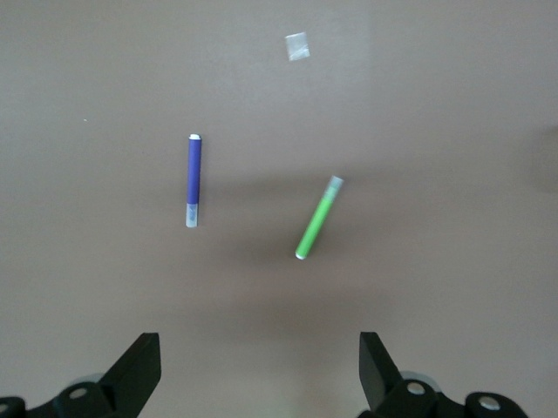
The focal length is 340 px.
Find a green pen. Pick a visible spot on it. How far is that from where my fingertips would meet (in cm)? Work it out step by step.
Where the fingertips would meet: at (260, 340), depth ≈ 16.4 cm
Green pen: at (323, 209), depth ≈ 48.1 cm
Forward = object depth - fingertip depth = 48.1 - 16.4 = 31.7 cm
Right of the fingertips ≈ 6.9 cm
Down from the fingertips ≈ -6.7 cm
Total distance = √(forward² + right² + down²) = √(31.7² + 6.9² + (-6.7)²) = 33.1 cm
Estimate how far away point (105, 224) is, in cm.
50.4
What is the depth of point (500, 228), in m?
0.489
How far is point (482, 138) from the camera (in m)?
0.453
